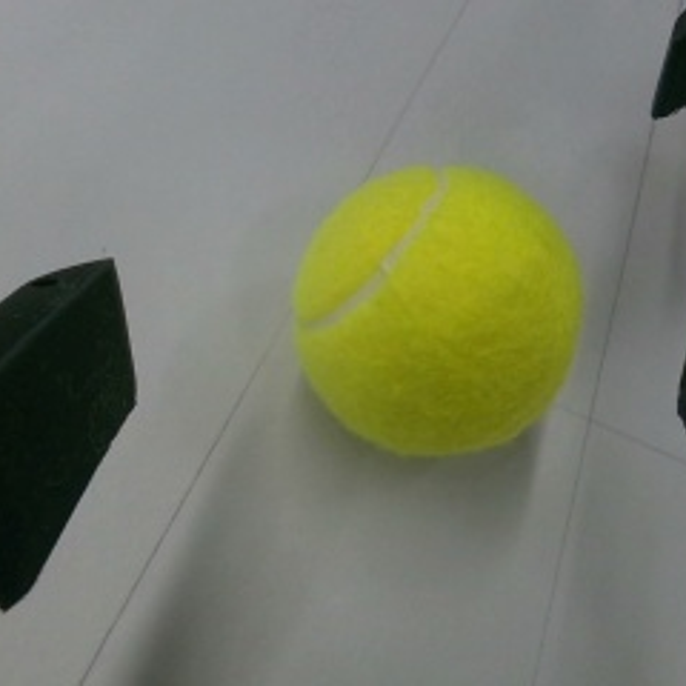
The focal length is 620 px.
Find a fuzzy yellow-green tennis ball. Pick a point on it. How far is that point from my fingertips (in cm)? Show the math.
Where the fingertips would meet: at (395, 316), depth ≈ 10.8 cm
Fuzzy yellow-green tennis ball: at (438, 292), depth ≈ 11.8 cm
Forward = object depth - fingertip depth = 11.8 - 10.8 = 1.0 cm
Right of the fingertips ≈ 0.9 cm
Down from the fingertips ≈ -0.5 cm
Straight-line distance = sqrt(forward^2 + right^2 + down^2) = sqrt(1.0^2 + 0.9^2 + (-0.5)^2) = 1.4 cm
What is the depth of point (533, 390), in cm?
12.7
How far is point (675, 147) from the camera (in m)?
0.256
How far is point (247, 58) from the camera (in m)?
0.231
